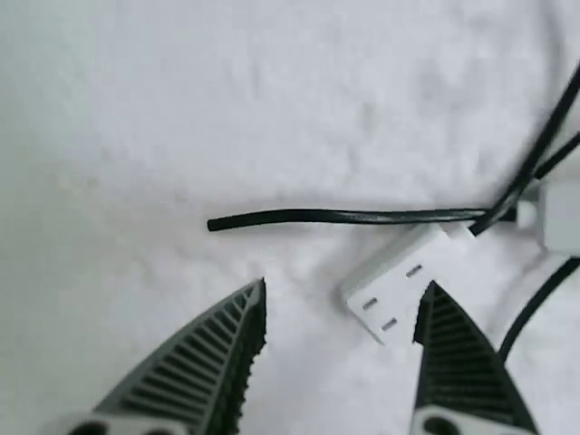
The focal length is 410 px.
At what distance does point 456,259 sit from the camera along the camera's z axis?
0.561 ft

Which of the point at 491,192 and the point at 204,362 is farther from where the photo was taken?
the point at 491,192

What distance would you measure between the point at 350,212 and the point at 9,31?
0.489 ft

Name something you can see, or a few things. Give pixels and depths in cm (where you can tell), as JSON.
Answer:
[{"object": "white outlet socket", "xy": [398, 292], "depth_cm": 17.7}, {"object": "black cable", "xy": [344, 217]}]

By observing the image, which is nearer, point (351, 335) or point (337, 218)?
point (337, 218)

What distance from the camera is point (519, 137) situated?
0.506ft

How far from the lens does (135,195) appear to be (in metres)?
0.173

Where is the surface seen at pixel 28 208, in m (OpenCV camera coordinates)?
(-0.114, -0.004, 0.178)

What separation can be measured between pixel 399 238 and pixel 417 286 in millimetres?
23

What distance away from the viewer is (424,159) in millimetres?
159

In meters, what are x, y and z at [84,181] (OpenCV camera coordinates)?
(-0.087, -0.015, 0.172)

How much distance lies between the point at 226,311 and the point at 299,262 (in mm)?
71

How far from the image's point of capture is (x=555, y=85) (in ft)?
0.485

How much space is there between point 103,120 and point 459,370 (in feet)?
0.499

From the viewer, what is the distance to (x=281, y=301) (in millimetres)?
183

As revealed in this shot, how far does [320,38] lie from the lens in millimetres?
149

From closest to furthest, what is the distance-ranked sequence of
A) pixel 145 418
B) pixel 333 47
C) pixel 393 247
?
pixel 145 418, pixel 333 47, pixel 393 247

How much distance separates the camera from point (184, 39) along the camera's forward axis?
0.152 meters
